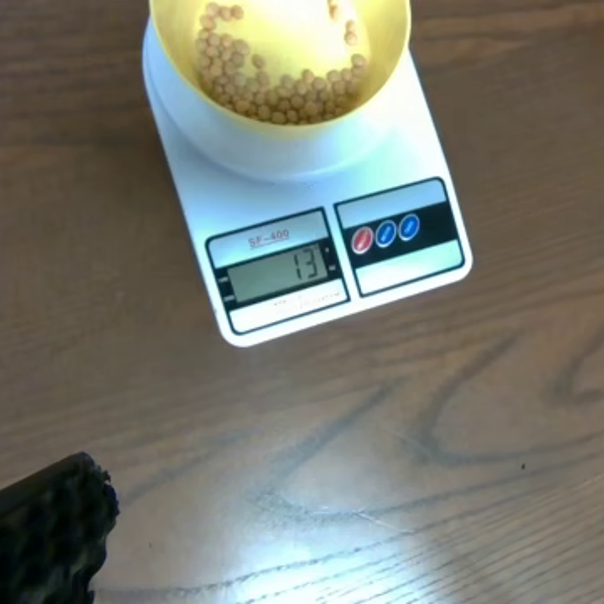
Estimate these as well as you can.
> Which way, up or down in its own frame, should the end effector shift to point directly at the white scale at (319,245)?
It's down in the gripper's frame.
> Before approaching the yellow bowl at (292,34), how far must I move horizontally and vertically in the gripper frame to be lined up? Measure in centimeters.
Move 4.3 cm to the left and 7.3 cm up.
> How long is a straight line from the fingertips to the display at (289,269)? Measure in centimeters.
21.9 cm from the fingertips.
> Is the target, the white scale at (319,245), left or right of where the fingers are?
Left, as far as I can tell.
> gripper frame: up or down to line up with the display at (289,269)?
For pointing at the display at (289,269), the required vertical shift in gripper coordinates is down.
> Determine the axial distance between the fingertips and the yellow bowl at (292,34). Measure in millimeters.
Roughly 254 mm ahead of the tips.
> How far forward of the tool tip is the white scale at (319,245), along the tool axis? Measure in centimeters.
That'd be 21.9 cm.
